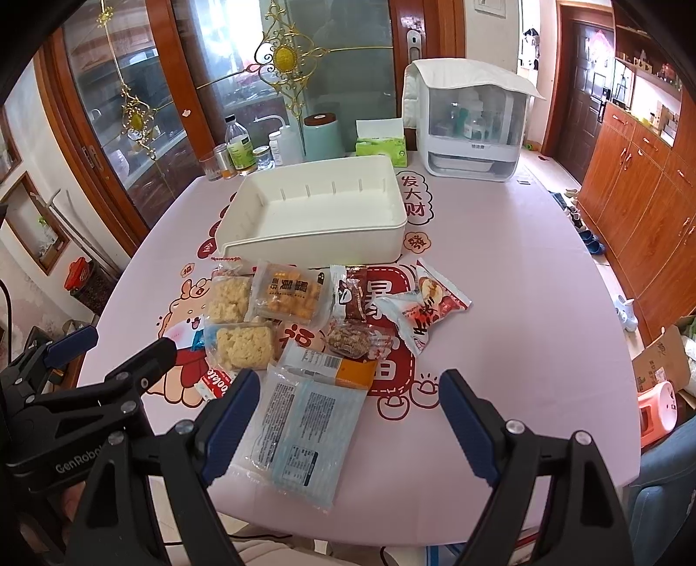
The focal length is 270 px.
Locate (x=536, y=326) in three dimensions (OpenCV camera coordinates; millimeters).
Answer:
(286, 41, 332)

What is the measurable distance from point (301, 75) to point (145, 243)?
2.102 feet

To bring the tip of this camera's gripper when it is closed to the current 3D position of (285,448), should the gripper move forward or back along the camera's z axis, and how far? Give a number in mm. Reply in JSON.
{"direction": "forward", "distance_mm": 124}

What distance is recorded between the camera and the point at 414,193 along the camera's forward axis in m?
0.54

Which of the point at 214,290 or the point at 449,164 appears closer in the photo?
the point at 214,290

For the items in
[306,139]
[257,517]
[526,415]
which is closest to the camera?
[257,517]

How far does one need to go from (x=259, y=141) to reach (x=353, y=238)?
23.60 inches

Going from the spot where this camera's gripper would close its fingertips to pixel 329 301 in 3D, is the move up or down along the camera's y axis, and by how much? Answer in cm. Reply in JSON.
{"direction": "up", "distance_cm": 3.4}

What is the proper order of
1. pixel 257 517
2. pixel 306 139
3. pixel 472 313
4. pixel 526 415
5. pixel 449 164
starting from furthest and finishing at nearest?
pixel 306 139, pixel 449 164, pixel 472 313, pixel 526 415, pixel 257 517

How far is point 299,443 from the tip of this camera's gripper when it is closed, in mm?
185

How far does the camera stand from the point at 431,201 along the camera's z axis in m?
0.52

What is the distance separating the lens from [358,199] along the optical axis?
54.1 cm

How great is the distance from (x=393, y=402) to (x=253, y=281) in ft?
0.84

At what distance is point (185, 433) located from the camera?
6.8 cm

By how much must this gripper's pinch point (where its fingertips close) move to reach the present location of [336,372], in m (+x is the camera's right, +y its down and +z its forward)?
(-0.017, 0.051, 0.183)

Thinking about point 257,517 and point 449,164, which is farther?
point 449,164

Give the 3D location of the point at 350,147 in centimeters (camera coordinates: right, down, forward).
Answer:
(0.5, -46.4, 71.7)

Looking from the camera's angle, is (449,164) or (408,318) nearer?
(408,318)

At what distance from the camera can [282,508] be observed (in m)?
0.23

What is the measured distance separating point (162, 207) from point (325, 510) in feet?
5.82

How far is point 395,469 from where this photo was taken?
0.836ft

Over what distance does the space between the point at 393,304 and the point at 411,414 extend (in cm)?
13.8

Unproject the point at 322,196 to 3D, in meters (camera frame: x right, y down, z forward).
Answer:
(-0.060, -0.229, 0.560)

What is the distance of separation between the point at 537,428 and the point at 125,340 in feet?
2.38

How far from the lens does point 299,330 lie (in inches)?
14.82

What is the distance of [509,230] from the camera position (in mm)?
452

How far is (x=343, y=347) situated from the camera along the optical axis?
0.33m
